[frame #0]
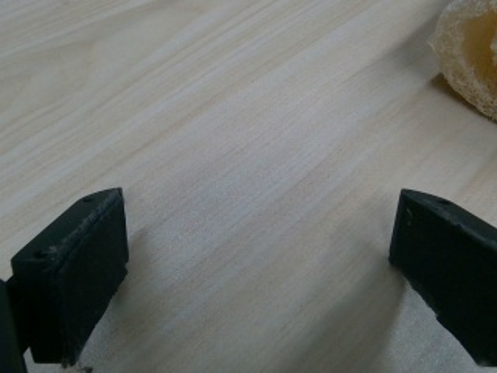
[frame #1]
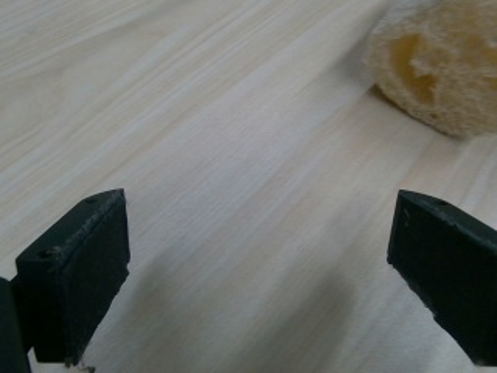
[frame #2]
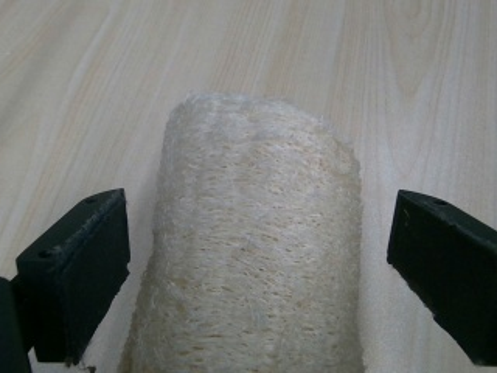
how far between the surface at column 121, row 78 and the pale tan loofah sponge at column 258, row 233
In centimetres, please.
12.7 cm
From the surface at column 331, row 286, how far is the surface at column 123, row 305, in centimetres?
8.4 cm
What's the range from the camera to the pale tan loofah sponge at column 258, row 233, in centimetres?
7.3 cm
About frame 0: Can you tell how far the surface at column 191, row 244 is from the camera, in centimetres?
10.3 cm
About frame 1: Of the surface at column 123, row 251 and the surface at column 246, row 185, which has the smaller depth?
The surface at column 123, row 251
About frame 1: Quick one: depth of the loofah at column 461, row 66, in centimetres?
12.2 cm
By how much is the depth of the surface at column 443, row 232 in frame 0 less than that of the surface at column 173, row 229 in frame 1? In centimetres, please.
4.4 cm
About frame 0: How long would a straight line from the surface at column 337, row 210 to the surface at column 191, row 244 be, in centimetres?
4.9 cm
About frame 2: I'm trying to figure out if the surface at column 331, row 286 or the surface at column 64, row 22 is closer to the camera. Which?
The surface at column 331, row 286
